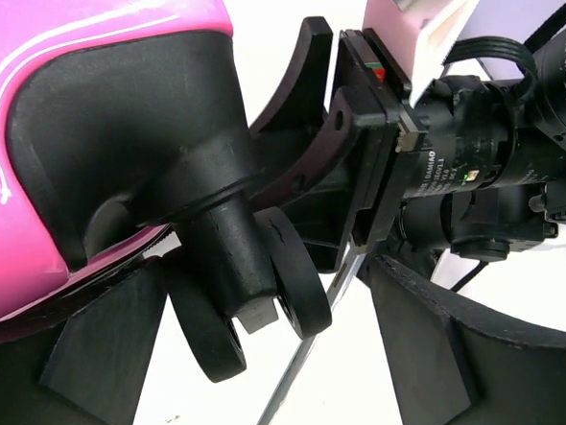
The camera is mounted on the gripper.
Does the black double wheel at (251, 293) lie farther from the camera than the point at (517, 311)?
no
